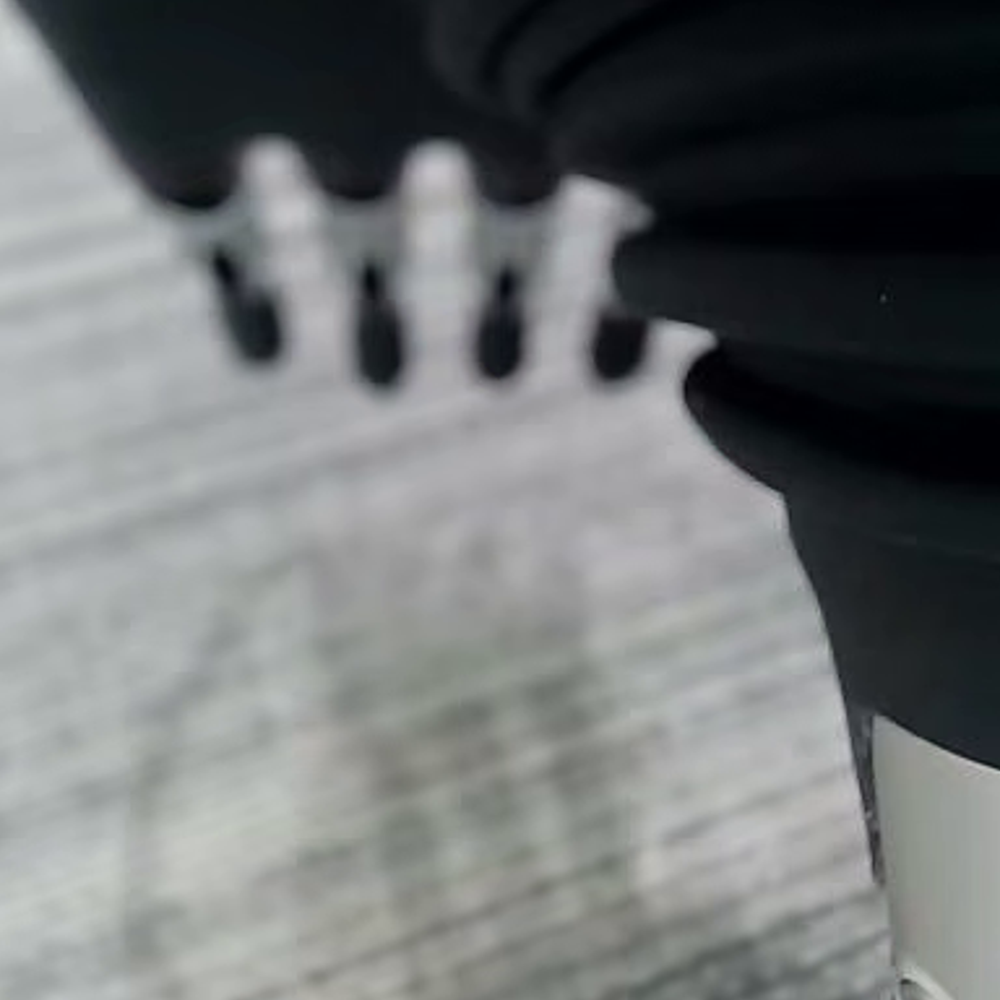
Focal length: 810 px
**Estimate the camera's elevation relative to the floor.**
22 centimetres.

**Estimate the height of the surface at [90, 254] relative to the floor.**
0 centimetres.

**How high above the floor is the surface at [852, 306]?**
17 centimetres.

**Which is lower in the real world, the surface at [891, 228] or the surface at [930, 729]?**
The surface at [930, 729].

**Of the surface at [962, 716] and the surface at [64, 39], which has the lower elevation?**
The surface at [962, 716].

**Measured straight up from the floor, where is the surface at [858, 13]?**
19 centimetres.

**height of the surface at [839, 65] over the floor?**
19 centimetres.

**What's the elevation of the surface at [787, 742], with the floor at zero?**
0 centimetres.

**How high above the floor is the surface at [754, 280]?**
17 centimetres.

